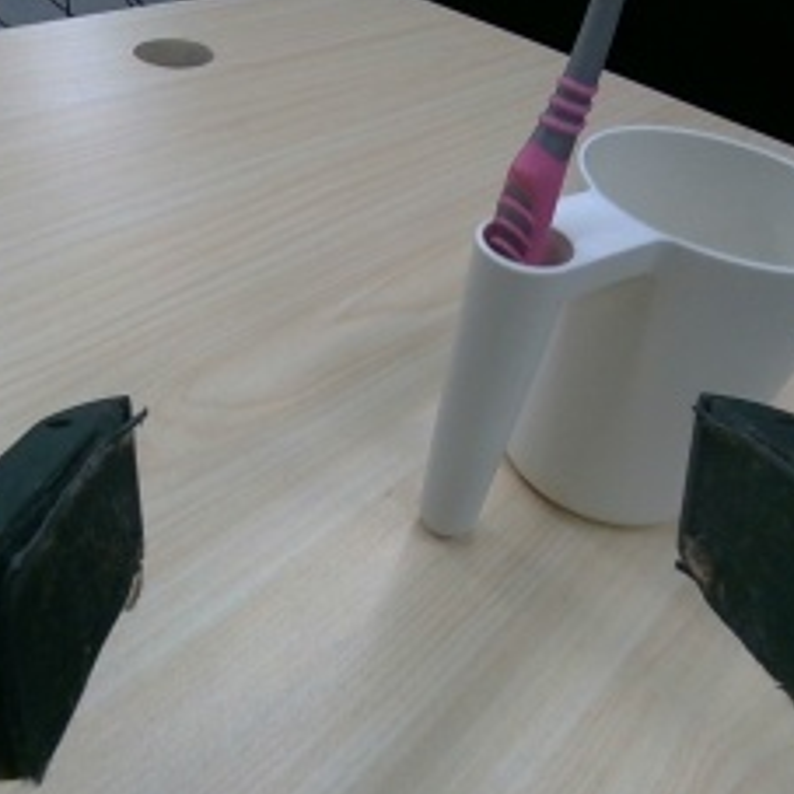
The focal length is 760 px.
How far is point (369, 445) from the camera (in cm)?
24.6
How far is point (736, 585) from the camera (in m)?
0.086
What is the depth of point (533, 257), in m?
0.159
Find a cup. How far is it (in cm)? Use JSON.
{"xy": [697, 316], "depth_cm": 17.6}
